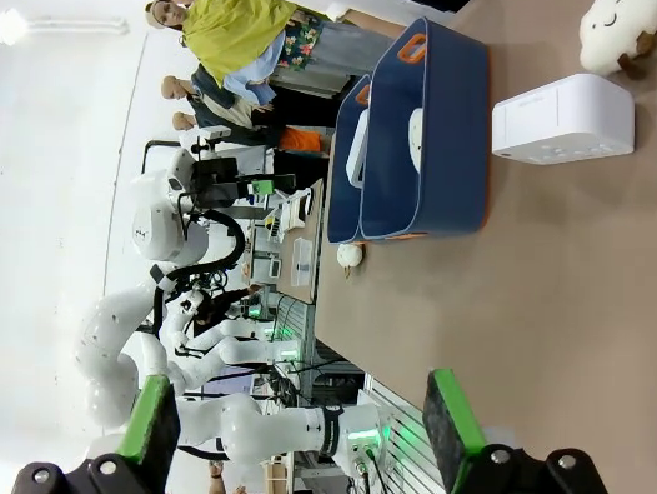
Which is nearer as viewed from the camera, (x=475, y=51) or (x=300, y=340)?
(x=475, y=51)

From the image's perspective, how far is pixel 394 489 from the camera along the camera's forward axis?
97.6cm

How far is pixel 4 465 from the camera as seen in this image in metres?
4.03

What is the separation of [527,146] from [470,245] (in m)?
0.22

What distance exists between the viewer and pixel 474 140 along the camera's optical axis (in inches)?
19.81

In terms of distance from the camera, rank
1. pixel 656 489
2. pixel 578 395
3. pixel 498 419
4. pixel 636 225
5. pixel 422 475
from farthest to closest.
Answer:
pixel 422 475
pixel 498 419
pixel 578 395
pixel 636 225
pixel 656 489

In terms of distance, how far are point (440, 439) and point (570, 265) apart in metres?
0.32

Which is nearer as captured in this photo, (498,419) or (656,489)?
(656,489)

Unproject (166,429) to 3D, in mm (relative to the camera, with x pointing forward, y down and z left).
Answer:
(124, 55, 49)

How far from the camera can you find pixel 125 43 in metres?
4.71

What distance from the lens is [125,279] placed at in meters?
4.79

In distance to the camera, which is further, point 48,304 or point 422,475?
point 48,304

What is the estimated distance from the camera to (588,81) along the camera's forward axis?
0.28 meters

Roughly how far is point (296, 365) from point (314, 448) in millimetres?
1163

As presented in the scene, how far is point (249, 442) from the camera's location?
0.95 meters

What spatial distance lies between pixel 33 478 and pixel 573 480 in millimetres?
125

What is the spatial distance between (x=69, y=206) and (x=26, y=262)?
80.3cm

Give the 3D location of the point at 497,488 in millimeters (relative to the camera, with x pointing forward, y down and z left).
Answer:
(83, 52, -36)

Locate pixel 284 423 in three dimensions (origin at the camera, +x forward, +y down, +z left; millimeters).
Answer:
(1022, 419, 107)

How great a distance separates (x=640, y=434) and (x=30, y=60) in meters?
5.98

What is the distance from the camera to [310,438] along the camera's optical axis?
103.3 cm

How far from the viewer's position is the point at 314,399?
7.225 feet

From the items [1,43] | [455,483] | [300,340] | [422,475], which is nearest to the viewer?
[455,483]
